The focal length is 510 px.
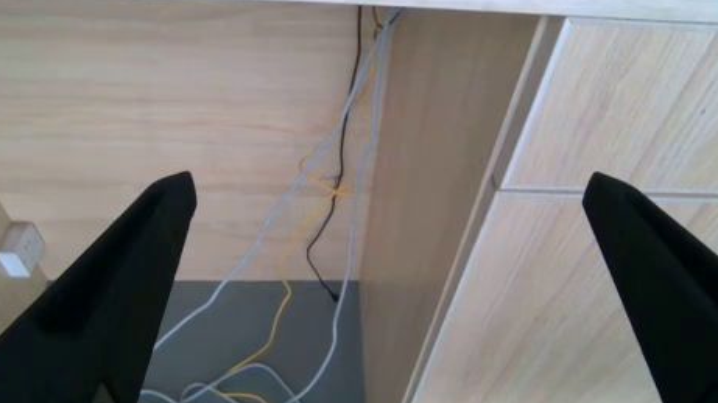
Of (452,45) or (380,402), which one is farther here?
(380,402)

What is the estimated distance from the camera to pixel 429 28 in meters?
0.56

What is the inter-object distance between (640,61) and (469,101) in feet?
0.49

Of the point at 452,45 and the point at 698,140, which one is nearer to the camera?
the point at 698,140

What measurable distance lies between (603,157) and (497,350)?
0.29 meters

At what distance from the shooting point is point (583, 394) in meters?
0.66

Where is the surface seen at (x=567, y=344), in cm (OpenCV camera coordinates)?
(22.9, 15.8, 55.7)

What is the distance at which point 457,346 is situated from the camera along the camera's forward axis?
21.26 inches

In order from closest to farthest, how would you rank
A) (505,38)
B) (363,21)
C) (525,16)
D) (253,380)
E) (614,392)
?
(525,16)
(505,38)
(614,392)
(363,21)
(253,380)

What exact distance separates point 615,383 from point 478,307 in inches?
11.56

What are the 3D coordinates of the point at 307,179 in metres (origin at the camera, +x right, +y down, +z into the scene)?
(-0.101, -0.039, 1.018)

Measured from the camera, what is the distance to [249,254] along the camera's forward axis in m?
1.18

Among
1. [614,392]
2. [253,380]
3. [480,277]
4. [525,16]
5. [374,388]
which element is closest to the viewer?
[525,16]

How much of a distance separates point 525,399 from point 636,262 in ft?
2.01

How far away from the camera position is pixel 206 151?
37.80 inches

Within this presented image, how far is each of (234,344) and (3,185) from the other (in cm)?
56.4

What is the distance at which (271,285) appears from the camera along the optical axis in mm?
1222

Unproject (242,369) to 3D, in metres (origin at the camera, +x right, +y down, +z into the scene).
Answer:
(-0.251, 0.366, 1.093)

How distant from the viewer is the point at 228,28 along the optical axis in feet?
2.60

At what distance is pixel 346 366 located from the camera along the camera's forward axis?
43.94 inches

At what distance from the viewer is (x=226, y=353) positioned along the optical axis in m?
1.11

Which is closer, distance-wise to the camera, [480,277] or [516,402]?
[480,277]

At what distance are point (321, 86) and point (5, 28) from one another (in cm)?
48.9
